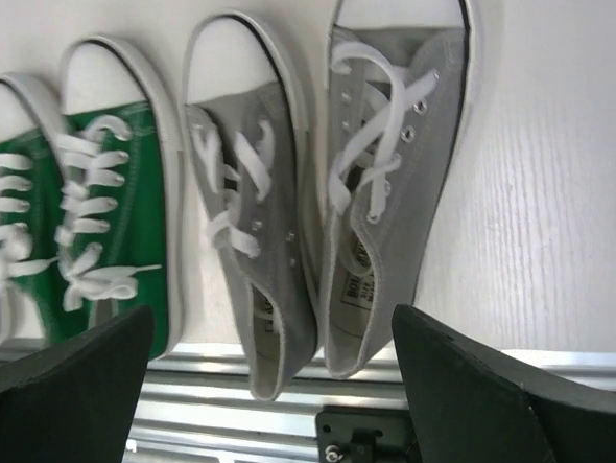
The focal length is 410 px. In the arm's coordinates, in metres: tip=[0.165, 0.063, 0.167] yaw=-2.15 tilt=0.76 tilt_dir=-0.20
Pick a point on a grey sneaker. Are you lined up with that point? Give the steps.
Grey sneaker: at (397, 77)
Spot straight below the gripper: (326, 262)
Error right in the picture: about 0.034 m
Error up in the picture: about 0.098 m
Picture right, in the arm's axes = (cos(yaw), sin(yaw)) = (cos(-2.15), sin(-2.15)) = (-0.547, -0.837)
Picture up, in the arm's axes = (-sin(yaw), cos(yaw)) = (0.837, -0.547)
Move = error right * picture right + error up * picture up = 0.034 * (-0.547, -0.837) + 0.098 * (0.837, -0.547) = (0.063, -0.082) m
Target = tip + move = (0.165, 0.063) + (0.063, -0.082) = (0.228, -0.019) m
Length of the move = sqrt(0.063^2 + (-0.082)^2) = 0.103 m
Lined up (within 0.02 m)? 0.103 >= 0.02, so no
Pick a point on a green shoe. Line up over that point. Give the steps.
Green shoe: at (118, 235)
Spot straight below the gripper: (326, 262)
Error right in the picture: about -0.160 m
Error up in the picture: about 0.004 m
Picture right, in the arm's axes = (cos(yaw), sin(yaw)) = (cos(-2.15), sin(-2.15)) = (-0.547, -0.837)
Picture up, in the arm's axes = (-sin(yaw), cos(yaw)) = (0.837, -0.547)
Move = error right * picture right + error up * picture up = -0.160 * (-0.547, -0.837) + 0.004 * (0.837, -0.547) = (0.091, 0.132) m
Target = tip + move = (0.165, 0.063) + (0.091, 0.132) = (0.256, 0.195) m
Length of the move = sqrt(0.091^2 + 0.132^2) = 0.160 m
Lined up to begin with (within 0.02 m)? 0.160 >= 0.02, so no
